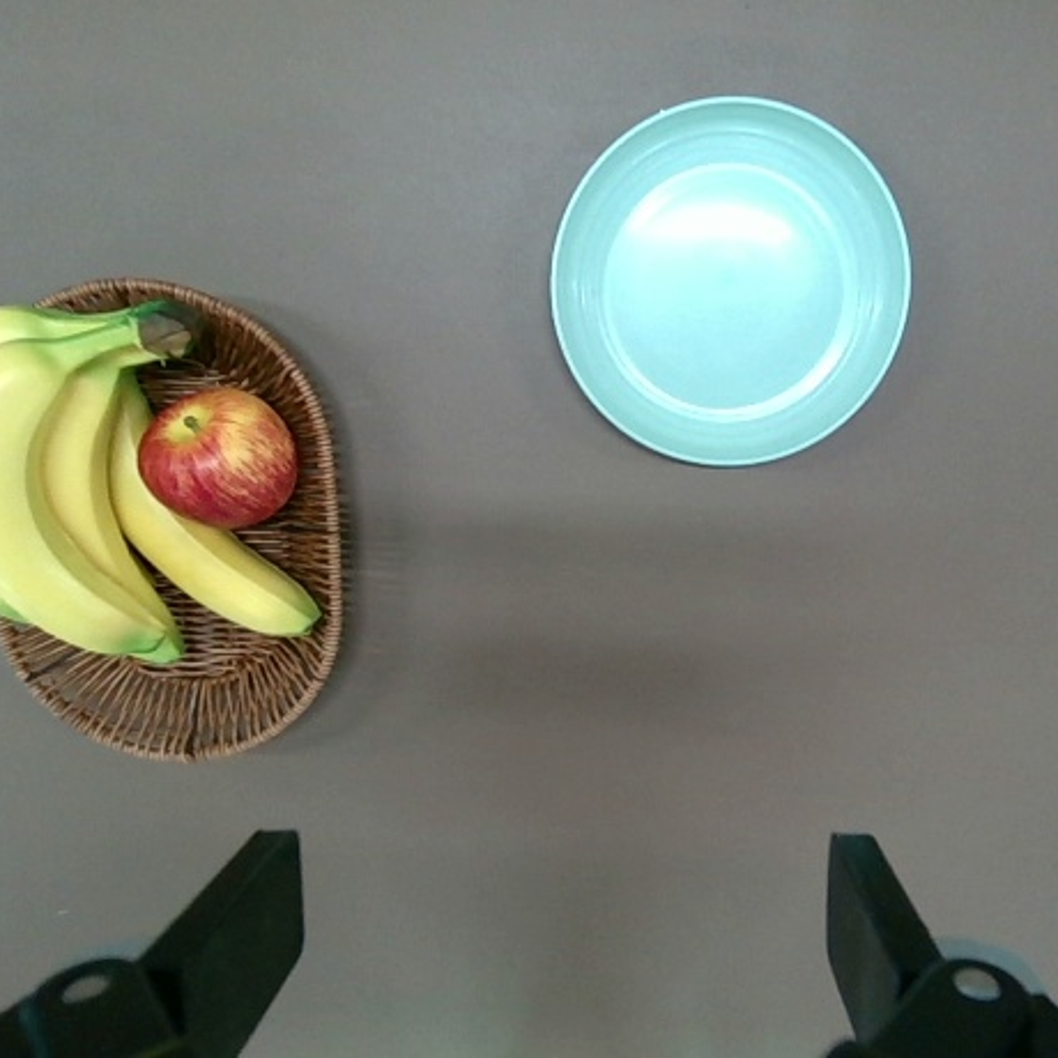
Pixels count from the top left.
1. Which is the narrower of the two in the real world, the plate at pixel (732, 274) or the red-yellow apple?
The red-yellow apple.
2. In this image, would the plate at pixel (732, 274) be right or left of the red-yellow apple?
Right.
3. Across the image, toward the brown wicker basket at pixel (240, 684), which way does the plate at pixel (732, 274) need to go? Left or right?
Left.
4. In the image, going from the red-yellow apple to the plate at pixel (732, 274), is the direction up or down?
Up.
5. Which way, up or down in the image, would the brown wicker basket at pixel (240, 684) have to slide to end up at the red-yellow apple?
Up.
